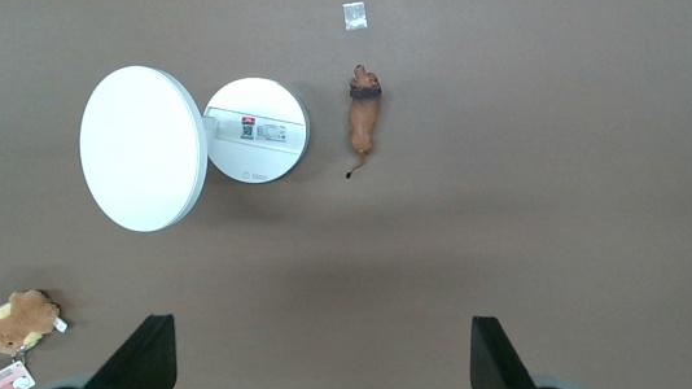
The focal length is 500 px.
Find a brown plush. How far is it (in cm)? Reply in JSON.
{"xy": [17, 326], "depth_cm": 58.9}
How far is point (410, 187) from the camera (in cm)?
58.9
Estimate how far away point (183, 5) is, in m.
0.579
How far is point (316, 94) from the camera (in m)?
0.583
